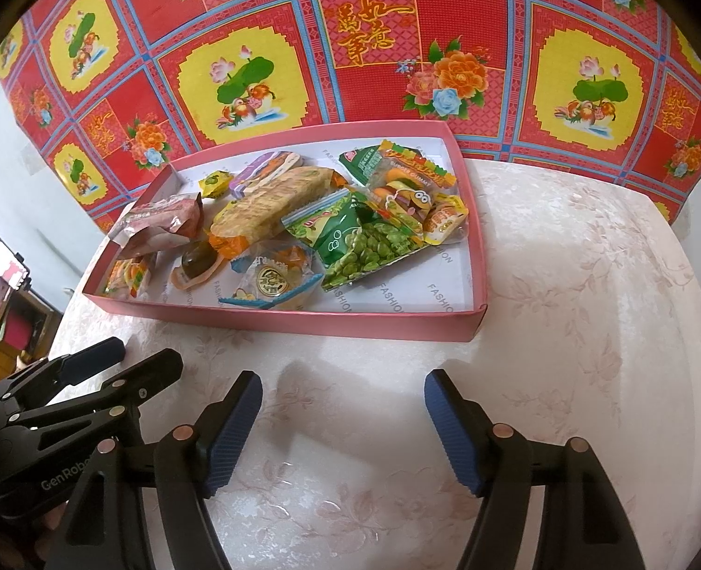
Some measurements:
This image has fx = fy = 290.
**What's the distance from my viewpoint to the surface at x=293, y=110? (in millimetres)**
The camera is 205 mm from the surface at x=293, y=110.

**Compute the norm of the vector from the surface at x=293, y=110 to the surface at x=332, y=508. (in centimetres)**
They're about 26.9 cm apart.

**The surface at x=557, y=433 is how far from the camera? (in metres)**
Somewhere near 0.094 m.

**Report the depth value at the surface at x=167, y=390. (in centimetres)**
Around 13.6 cm.

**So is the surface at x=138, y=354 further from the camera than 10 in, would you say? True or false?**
False.

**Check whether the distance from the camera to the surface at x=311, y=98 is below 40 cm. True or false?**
True.

